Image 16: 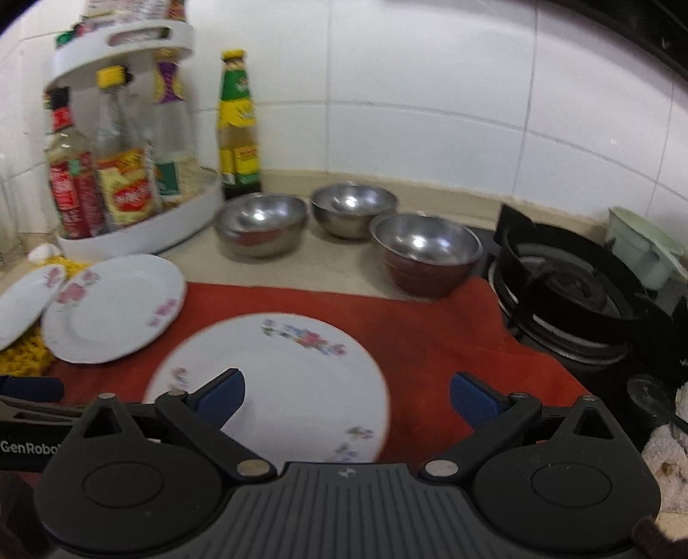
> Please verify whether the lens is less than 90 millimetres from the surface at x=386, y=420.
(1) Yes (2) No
(2)
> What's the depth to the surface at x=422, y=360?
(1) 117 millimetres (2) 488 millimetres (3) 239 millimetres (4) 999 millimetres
(3)
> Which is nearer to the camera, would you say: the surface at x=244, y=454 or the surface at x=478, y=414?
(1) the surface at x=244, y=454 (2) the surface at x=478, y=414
(1)
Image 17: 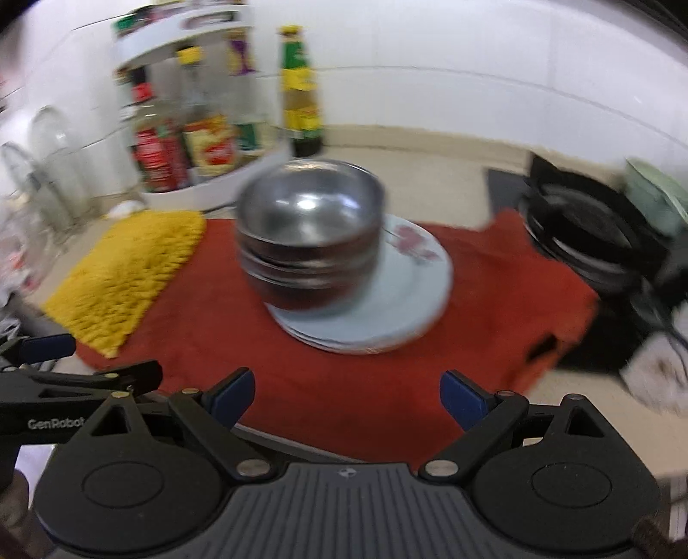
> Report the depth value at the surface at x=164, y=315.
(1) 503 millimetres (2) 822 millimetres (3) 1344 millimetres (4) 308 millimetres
(4)
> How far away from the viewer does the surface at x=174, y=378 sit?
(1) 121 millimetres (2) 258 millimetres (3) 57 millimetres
(2)
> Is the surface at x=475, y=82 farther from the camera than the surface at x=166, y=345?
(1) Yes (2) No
(1)
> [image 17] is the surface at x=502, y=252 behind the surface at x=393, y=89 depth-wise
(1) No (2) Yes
(1)
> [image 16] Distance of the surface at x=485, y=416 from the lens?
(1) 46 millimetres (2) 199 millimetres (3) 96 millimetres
(3)
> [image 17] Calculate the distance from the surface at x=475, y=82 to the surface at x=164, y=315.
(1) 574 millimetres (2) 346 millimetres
(1)
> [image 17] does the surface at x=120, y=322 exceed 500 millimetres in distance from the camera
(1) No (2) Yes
(1)
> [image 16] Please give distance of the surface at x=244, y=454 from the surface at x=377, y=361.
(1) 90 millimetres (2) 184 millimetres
(2)
